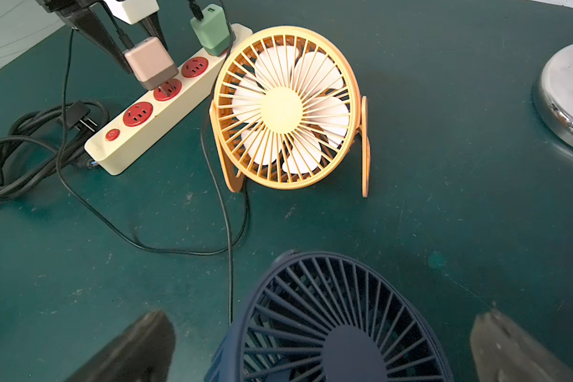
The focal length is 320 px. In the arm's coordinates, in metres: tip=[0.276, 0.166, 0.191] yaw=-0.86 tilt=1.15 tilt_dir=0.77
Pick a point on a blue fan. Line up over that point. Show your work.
Blue fan: at (329, 364)
Spot straight below the gripper: (336, 370)
Gap right in the image: about -0.003 m
Gap up in the image: about 0.003 m
Image right, in the arm's axes = (cos(yaw), sin(yaw)) = (cos(-0.86), sin(-0.86)) = (0.652, -0.758)
Image up, in the arm's axes = (-sin(yaw), cos(yaw)) = (0.758, 0.652)
Move = gap right * image right + gap up * image up = -0.003 * (0.652, -0.758) + 0.003 * (0.758, 0.652) = (0.000, 0.004) m
Target = tip + move = (0.276, 0.166) + (0.000, 0.004) = (0.276, 0.170) m
Length of the move = sqrt(0.000^2 + 0.004^2) = 0.004 m
Already lined up (within 0.02 m)? 0.004 < 0.02, so yes
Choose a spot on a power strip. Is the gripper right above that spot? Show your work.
Power strip: at (137, 128)
Spot straight below the gripper: (336, 370)
Gap right in the image: about -0.235 m
Gap up in the image: about 0.239 m
Image right, in the arm's axes = (cos(yaw), sin(yaw)) = (cos(-0.86), sin(-0.86)) = (0.652, -0.758)
Image up, in the arm's axes = (-sin(yaw), cos(yaw)) = (0.758, 0.652)
Move = gap right * image right + gap up * image up = -0.235 * (0.652, -0.758) + 0.239 * (0.758, 0.652) = (0.028, 0.334) m
Target = tip + move = (0.276, 0.166) + (0.028, 0.334) = (0.304, 0.500) m
Length of the move = sqrt(0.028^2 + 0.334^2) = 0.335 m
Lined up (within 0.02 m)? 0.335 >= 0.02, so no
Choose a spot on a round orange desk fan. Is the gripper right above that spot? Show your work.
Round orange desk fan: at (288, 106)
Spot straight below the gripper: (336, 370)
Gap right in the image: about -0.035 m
Gap up in the image: about 0.189 m
Image right, in the arm's axes = (cos(yaw), sin(yaw)) = (cos(-0.86), sin(-0.86)) = (0.652, -0.758)
Image up, in the arm's axes = (-sin(yaw), cos(yaw)) = (0.758, 0.652)
Move = gap right * image right + gap up * image up = -0.035 * (0.652, -0.758) + 0.189 * (0.758, 0.652) = (0.120, 0.150) m
Target = tip + move = (0.276, 0.166) + (0.120, 0.150) = (0.396, 0.316) m
Length of the move = sqrt(0.120^2 + 0.150^2) = 0.192 m
Lined up (within 0.02 m)? 0.192 >= 0.02, so no
